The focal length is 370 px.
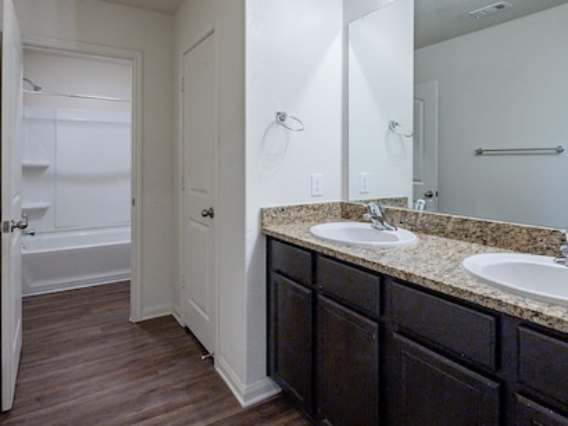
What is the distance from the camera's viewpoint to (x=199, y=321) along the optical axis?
2486 mm

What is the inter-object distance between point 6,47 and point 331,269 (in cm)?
179

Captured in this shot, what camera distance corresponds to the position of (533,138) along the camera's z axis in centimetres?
143

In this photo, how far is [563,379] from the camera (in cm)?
86

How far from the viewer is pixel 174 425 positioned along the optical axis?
1.76 meters

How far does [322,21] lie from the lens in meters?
1.99

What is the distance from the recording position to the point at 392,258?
51.7 inches

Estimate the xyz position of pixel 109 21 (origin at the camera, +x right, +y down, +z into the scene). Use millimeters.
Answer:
(-1273, -1395, 2489)

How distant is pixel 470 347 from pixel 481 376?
7 cm

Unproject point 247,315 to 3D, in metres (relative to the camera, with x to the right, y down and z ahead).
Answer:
(-0.19, 0.52, 1.92)

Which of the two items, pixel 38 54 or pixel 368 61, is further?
pixel 38 54

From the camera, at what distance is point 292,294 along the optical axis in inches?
68.1

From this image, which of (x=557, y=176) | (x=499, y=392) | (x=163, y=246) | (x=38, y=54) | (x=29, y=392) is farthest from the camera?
(x=38, y=54)

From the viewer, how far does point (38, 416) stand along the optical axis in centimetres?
177

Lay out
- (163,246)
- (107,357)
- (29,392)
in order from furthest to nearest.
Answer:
(163,246) > (107,357) > (29,392)

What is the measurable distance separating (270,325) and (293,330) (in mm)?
227

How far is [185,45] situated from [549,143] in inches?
88.3

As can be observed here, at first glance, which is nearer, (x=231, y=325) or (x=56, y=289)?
(x=231, y=325)

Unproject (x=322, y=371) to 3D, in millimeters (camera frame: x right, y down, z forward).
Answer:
(157, 649, 1597)

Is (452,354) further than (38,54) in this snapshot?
No

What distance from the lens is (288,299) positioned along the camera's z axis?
5.80ft

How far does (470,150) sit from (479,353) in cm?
98

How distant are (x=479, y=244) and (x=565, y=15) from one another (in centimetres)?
90
